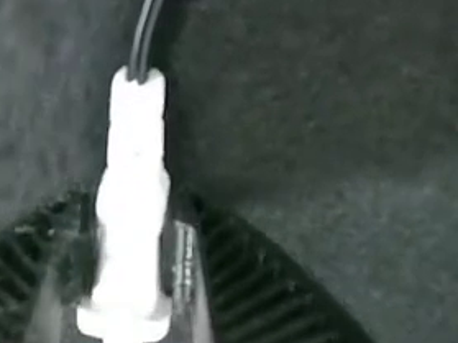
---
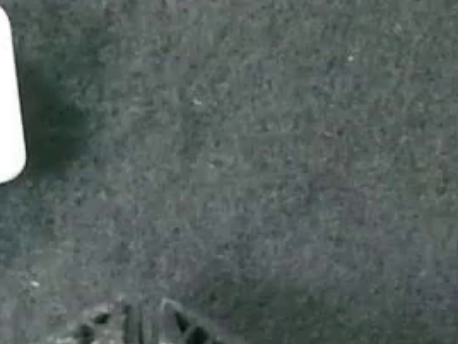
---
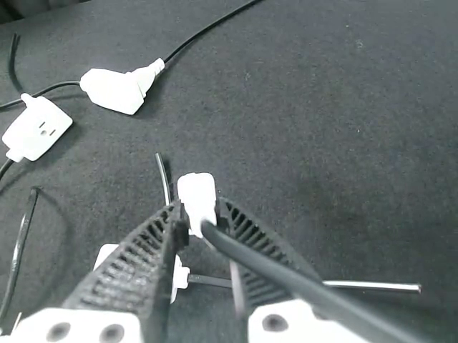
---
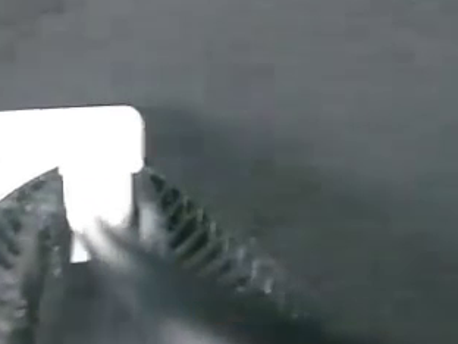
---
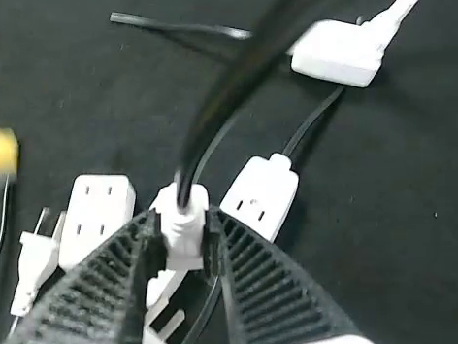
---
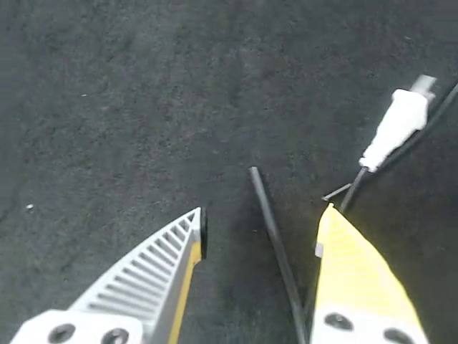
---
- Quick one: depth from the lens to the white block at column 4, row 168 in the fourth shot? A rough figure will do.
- Approximately 127mm.
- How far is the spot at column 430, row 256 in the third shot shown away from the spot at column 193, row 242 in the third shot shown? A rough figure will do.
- Approximately 141mm.
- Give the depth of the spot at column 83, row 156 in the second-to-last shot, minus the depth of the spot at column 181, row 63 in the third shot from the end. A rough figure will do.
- 112mm.
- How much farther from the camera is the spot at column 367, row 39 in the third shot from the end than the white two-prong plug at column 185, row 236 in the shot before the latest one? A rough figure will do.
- 26mm.
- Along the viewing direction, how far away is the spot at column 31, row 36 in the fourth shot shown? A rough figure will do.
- Approximately 143mm.
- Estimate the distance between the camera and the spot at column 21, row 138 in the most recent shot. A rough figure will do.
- Approximately 170mm.
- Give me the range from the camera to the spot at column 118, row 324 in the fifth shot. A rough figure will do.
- Approximately 87mm.
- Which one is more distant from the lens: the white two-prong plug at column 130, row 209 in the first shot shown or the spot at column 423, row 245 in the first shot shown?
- The spot at column 423, row 245 in the first shot shown.
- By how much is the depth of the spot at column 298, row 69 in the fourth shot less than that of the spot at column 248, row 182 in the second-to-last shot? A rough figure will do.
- 72mm.
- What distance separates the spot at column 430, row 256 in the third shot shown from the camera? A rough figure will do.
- Approximately 186mm.
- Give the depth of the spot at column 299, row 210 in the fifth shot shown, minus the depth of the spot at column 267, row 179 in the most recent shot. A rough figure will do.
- 68mm.
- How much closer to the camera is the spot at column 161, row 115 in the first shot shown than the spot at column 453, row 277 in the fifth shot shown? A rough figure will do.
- 104mm.
